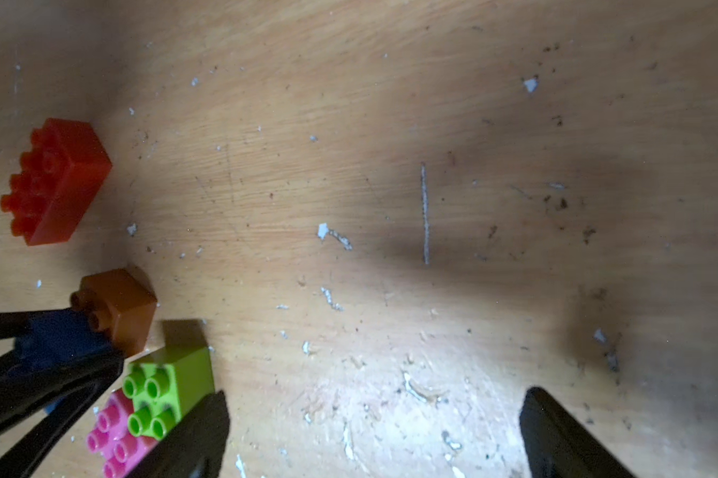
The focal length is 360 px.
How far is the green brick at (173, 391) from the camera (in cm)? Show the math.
Real size ≈ 3.8 cm
Endpoints: (129, 397), (214, 386)
Size in pixels = sqrt((214 - 129)^2 + (397 - 386)^2) = 86 px
Depth = focal length * real size / size in pixels = 360 * 3.8 / 86 = 15.9 cm
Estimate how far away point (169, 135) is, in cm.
17.6
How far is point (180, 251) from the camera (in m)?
0.18
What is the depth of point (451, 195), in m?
0.12
